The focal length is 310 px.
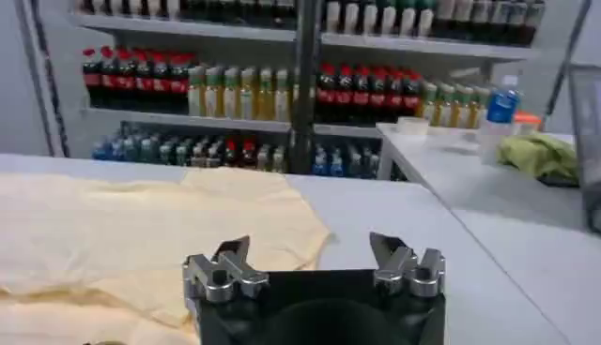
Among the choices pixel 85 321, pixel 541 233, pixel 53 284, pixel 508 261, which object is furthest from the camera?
pixel 541 233

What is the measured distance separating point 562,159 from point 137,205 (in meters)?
0.89

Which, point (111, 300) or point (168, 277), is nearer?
point (111, 300)

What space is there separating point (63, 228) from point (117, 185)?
12.6cm

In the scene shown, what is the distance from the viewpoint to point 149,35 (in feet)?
4.77

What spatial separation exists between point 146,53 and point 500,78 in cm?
163.2

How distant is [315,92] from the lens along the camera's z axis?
1.21 m

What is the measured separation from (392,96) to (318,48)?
0.37 m

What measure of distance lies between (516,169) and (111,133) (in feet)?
5.74

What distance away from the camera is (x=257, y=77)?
1.31m

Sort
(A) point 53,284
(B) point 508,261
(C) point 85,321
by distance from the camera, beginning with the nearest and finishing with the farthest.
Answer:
(C) point 85,321, (A) point 53,284, (B) point 508,261

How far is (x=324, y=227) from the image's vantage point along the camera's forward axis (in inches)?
16.74

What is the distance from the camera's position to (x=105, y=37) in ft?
5.24

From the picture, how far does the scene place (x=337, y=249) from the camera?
0.38 meters

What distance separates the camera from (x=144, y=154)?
1.34 m

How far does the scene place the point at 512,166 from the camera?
76.4cm

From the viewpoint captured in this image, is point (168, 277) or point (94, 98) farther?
point (94, 98)

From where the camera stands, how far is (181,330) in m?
0.25

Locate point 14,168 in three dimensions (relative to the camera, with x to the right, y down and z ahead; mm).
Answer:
(-497, -18, 528)

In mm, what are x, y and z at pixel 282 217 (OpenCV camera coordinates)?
(-31, 56, 442)

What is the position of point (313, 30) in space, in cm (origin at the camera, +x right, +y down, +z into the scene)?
(3.1, -52.3, 109.2)

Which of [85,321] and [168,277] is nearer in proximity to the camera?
[85,321]

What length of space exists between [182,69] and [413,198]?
1.10 m
